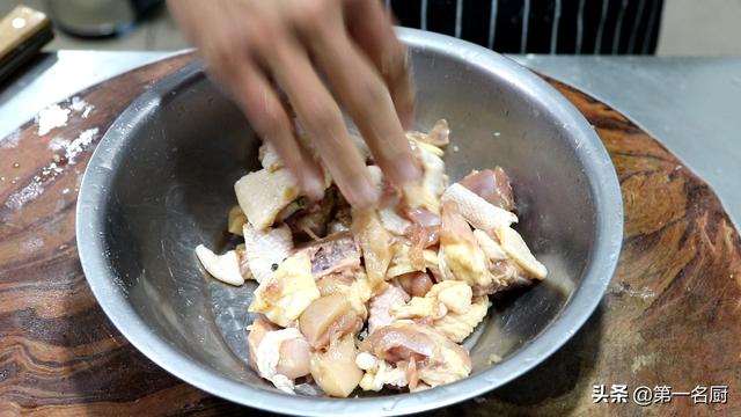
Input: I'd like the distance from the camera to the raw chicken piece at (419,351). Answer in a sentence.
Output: The estimated depth of the raw chicken piece at (419,351) from the camera is 59.2 cm.
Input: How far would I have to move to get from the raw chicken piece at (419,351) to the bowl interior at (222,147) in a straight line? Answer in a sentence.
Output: The distance of the raw chicken piece at (419,351) from the bowl interior at (222,147) is about 18.3 cm.
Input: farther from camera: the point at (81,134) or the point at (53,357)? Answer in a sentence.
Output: Depth comparison of the point at (81,134) and the point at (53,357): the farther is the point at (81,134).
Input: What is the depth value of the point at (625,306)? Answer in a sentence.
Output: Along the camera's viewing axis, the point at (625,306) is 63.6 cm out.
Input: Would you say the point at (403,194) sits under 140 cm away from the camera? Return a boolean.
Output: true
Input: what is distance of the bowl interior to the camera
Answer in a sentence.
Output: The bowl interior lies at roughly 69.3 cm from the camera.
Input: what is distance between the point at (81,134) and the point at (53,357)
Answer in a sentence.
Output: The vector from the point at (81,134) to the point at (53,357) has a length of 15.7 cm.
